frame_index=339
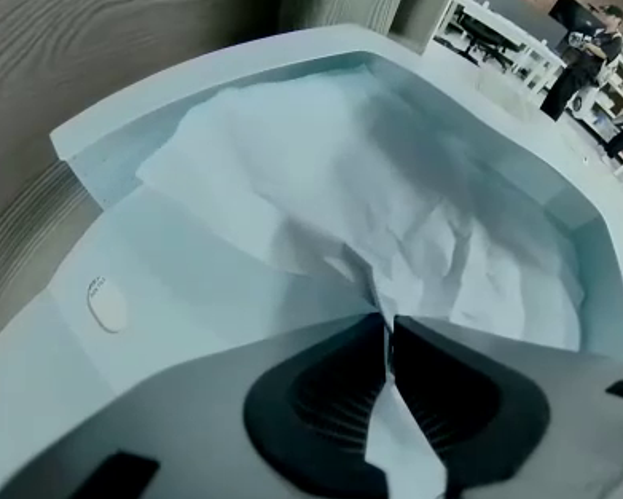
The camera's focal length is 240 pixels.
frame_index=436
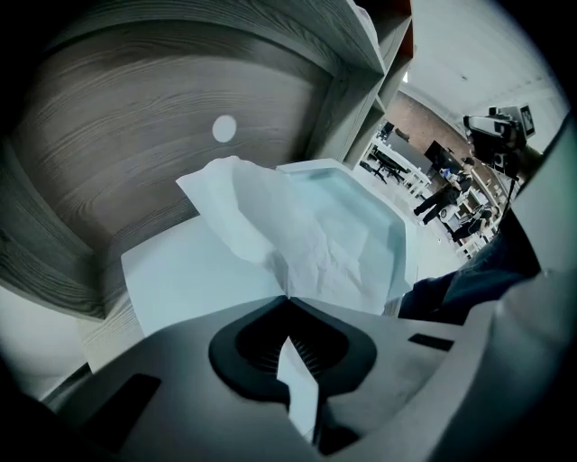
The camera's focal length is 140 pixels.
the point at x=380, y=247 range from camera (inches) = 11
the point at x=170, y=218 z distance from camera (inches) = 8
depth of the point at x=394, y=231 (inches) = 12
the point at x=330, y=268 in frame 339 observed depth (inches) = 5
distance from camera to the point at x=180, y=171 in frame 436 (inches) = 8
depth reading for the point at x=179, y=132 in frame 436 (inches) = 6
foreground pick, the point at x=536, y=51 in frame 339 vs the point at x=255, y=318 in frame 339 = point at x=255, y=318 in frame 339
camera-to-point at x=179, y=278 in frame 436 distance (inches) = 6
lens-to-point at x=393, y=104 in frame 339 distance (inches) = 6
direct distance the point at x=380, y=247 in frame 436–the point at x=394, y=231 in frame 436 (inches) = 4
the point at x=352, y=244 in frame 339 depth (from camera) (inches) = 5
